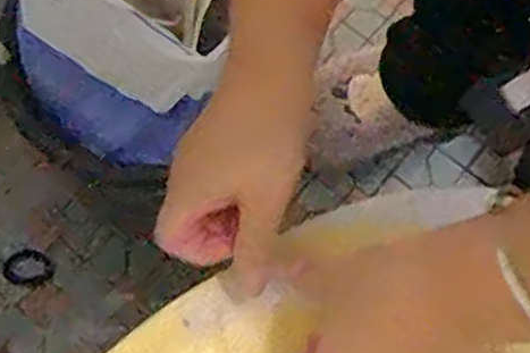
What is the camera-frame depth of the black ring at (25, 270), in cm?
85.8
